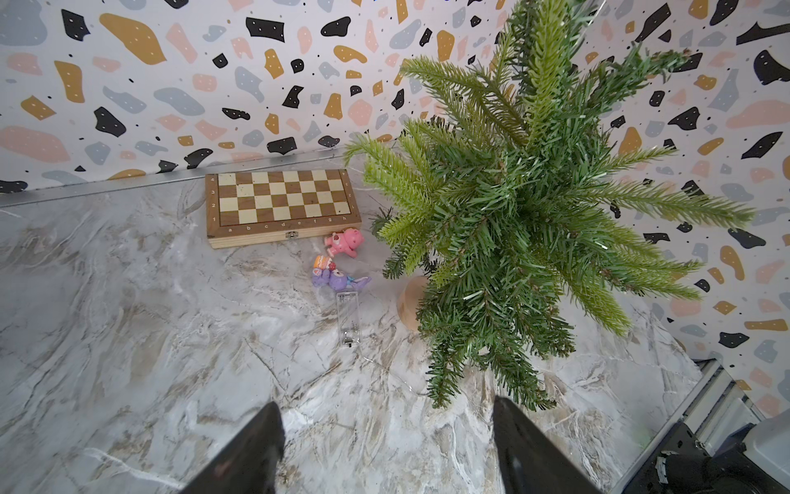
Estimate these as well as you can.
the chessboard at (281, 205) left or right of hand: Left
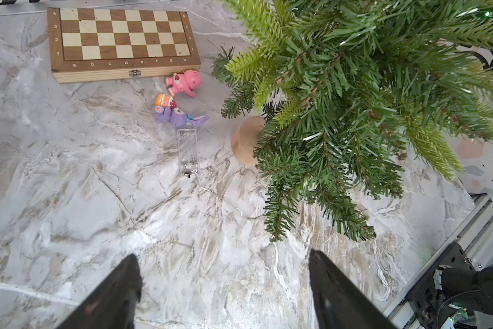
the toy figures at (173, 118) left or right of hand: Left
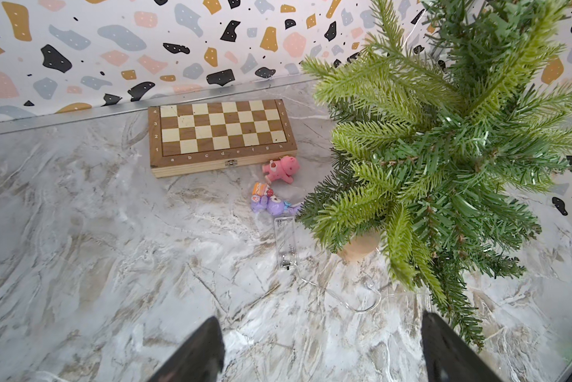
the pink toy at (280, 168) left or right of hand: Left
